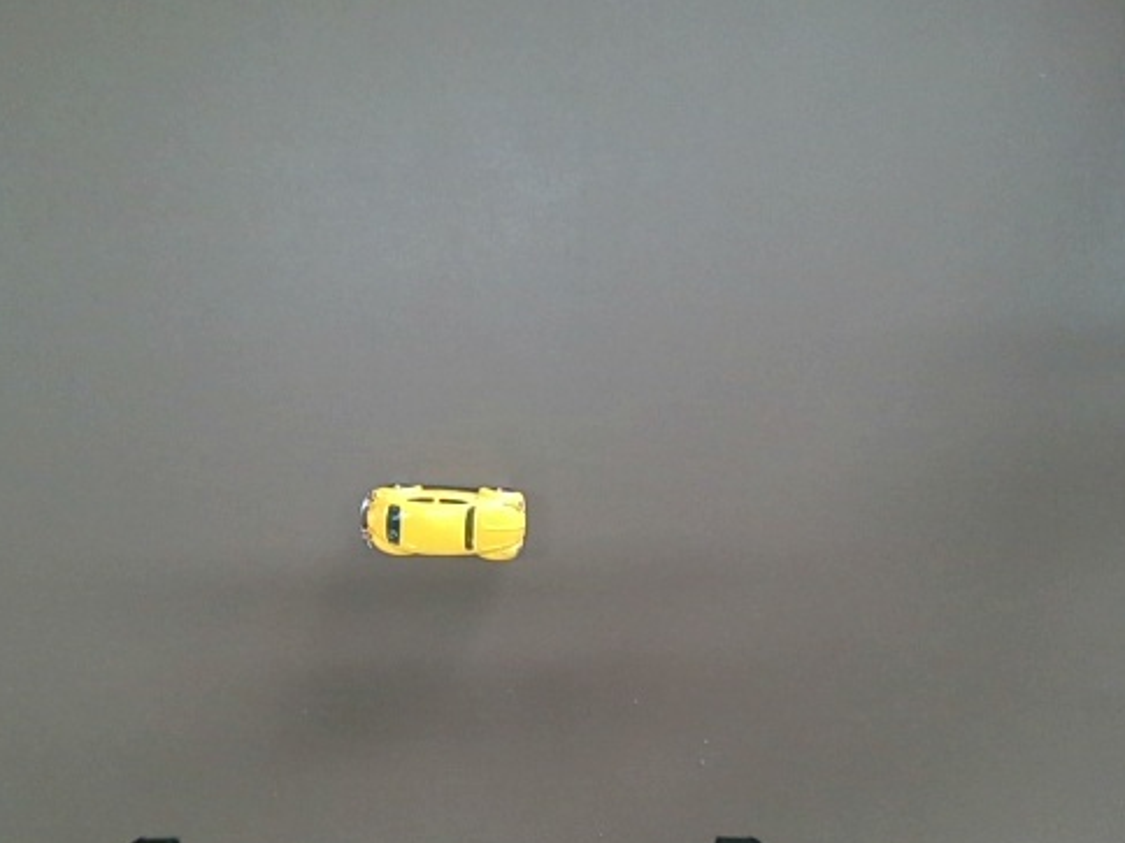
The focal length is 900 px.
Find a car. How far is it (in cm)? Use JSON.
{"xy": [442, 523], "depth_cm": 58.7}
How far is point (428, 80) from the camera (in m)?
0.57
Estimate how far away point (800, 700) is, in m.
0.65
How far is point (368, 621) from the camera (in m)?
0.63
